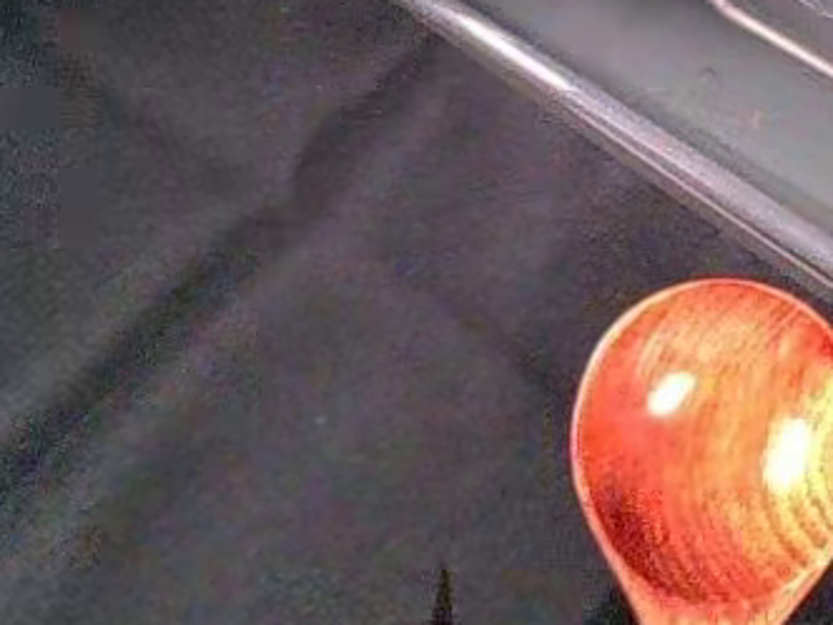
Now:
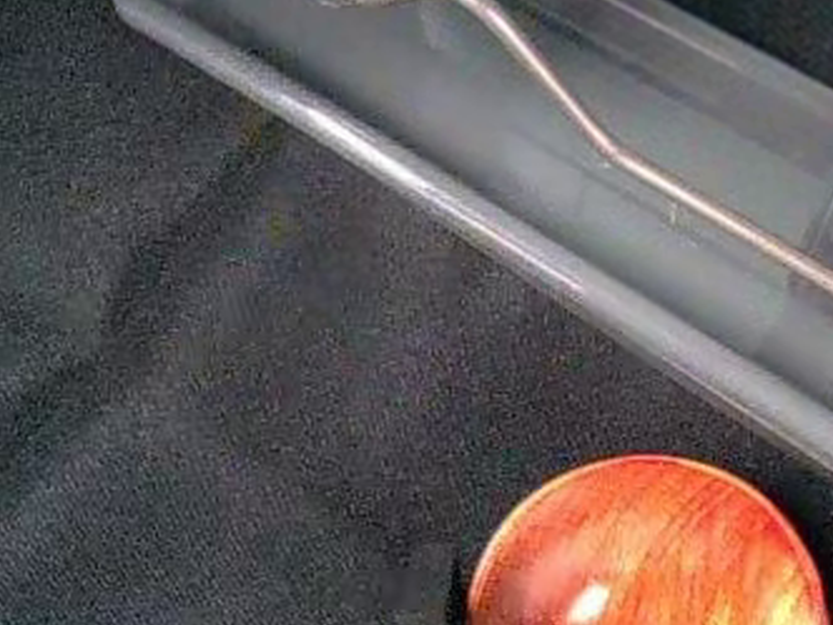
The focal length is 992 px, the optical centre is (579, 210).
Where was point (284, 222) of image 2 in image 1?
[440, 111]
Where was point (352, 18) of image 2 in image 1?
out of view
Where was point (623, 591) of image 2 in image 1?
[705, 379]
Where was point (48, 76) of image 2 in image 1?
out of view
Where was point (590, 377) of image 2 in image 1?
[682, 242]
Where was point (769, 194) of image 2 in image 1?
out of view
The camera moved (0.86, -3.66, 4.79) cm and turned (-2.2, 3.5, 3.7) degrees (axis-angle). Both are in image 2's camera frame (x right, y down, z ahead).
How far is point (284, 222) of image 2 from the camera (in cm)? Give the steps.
Same point in image 1: (440, 111)
Lens distortion: small
Corrected for the turn = (440, 111) rotated by (2.2, -3.5, -3.7) degrees = (369, 82)
Disparity in y = 82 − 222 = -140 px
Pixels from centre = 82 − 210 = -128 px
Depth = (focal length × move down − pixels from centre × move ahead) / disparity = (992 × (-3.66) − (-128) × 4.79) / (-140) = (-3630.72 − (-613.12)) / (-140) = -3017.6 / (-140) = 21.6 cm
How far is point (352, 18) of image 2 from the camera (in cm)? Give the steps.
Same point in image 1: out of view, so can't triangulate
Depth ≈ 22.9 cm
